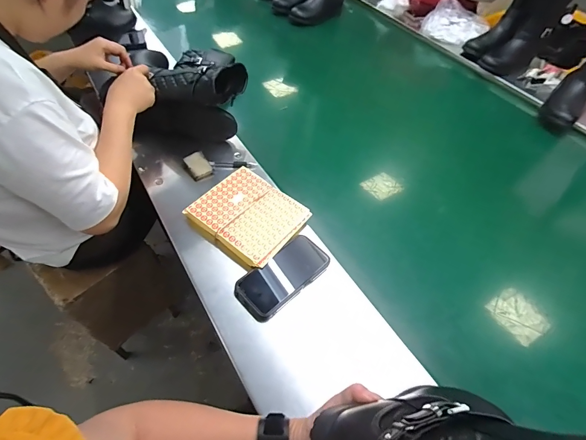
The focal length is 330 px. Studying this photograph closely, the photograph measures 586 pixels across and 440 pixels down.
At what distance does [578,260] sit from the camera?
3.530 feet

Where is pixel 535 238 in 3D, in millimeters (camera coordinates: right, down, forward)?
(797, 60, 1158)

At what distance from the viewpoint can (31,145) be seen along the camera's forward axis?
0.408 meters

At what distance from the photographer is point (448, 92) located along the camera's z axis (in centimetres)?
124.7

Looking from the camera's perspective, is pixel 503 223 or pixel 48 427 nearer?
pixel 48 427

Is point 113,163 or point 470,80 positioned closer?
point 113,163

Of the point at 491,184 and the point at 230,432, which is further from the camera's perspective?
the point at 491,184

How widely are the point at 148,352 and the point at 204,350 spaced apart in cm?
20.5

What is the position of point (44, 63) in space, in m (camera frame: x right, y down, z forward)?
(-0.518, -0.325, 0.647)

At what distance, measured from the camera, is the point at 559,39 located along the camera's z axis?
55.47 inches

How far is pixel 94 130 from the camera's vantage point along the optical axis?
558 millimetres

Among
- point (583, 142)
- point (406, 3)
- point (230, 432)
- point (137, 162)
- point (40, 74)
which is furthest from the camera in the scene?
point (406, 3)

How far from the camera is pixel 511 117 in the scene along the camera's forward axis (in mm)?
1062

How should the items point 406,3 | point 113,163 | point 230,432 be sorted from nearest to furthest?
point 230,432 → point 113,163 → point 406,3

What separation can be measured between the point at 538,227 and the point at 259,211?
40.01 inches

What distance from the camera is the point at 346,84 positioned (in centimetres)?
155.6

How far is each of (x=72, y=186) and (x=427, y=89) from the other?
133.9cm

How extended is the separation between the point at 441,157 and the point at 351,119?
49.5 centimetres

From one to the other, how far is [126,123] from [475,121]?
42.35 inches

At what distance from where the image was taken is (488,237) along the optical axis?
48.66 inches

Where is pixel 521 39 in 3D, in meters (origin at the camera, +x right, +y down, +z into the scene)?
(0.684, -0.544, 1.050)

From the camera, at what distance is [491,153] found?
44.73 inches

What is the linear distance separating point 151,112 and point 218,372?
2.875 feet
